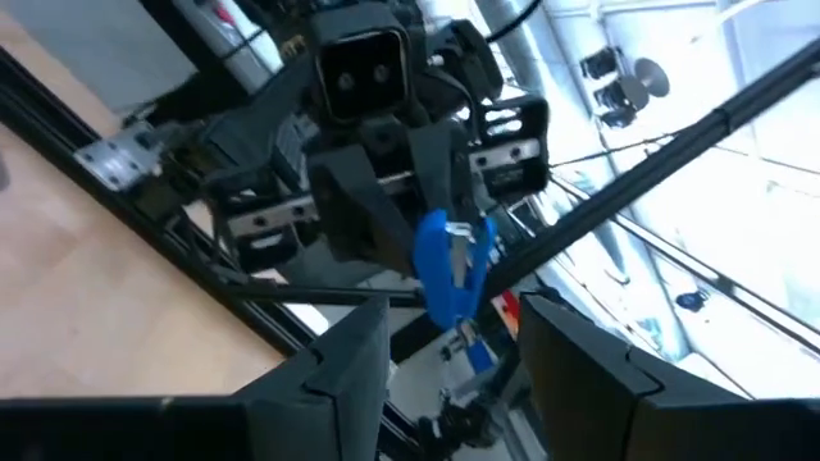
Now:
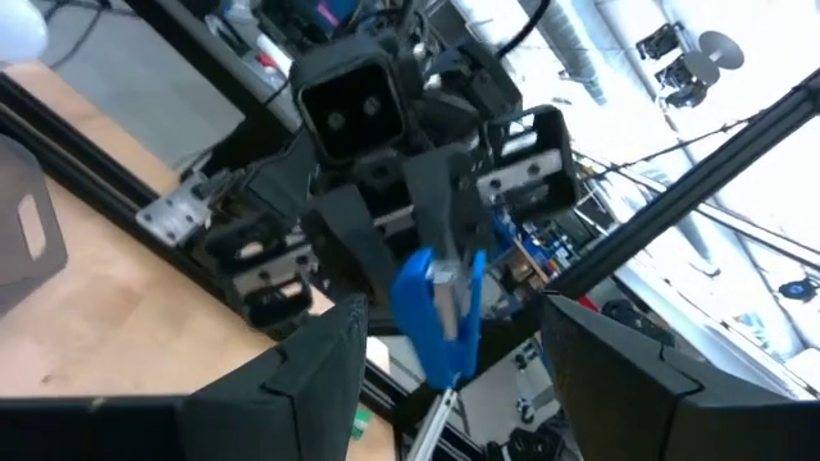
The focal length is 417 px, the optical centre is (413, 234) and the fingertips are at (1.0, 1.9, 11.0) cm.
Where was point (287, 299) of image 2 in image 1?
[276, 247]
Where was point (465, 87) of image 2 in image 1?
[456, 67]
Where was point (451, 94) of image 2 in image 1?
[446, 71]
